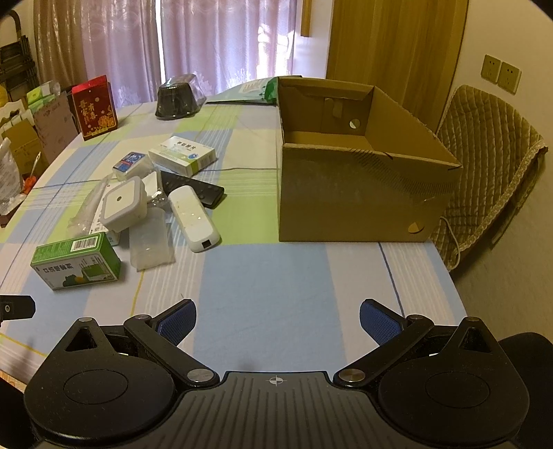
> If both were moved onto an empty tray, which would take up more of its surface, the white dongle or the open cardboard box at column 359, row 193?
the open cardboard box
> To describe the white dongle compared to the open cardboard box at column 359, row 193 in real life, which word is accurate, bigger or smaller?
smaller
